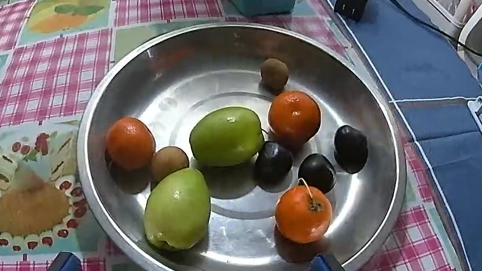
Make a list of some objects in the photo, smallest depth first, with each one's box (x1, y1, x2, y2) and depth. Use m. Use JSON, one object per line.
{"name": "green pear", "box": [144, 168, 211, 251], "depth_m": 0.180}
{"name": "orange tangerine", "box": [275, 181, 333, 244], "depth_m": 0.181}
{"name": "black plum", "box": [298, 153, 335, 193], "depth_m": 0.205}
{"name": "green pear", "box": [189, 106, 264, 167], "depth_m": 0.206}
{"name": "orange tangerine", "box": [106, 117, 156, 170], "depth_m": 0.209}
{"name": "black plum", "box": [254, 140, 293, 187], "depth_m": 0.215}
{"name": "orange tangerine", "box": [268, 91, 321, 148], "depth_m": 0.217}
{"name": "black plum", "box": [334, 125, 368, 174], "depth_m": 0.220}

